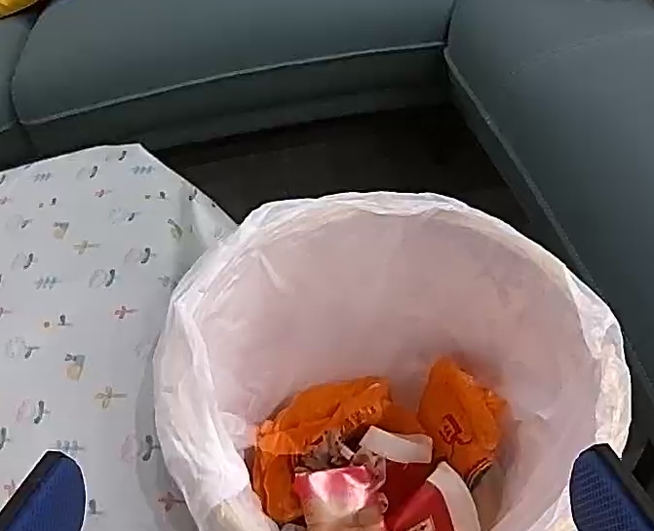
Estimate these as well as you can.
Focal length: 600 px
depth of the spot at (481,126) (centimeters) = 79.2
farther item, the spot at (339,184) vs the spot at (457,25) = spot at (339,184)
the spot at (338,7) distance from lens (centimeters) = 85.8
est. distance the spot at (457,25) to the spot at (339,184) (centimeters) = 40.2
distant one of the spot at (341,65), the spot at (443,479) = spot at (341,65)
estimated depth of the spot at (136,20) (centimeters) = 83.2
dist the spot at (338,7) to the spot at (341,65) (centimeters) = 9.2
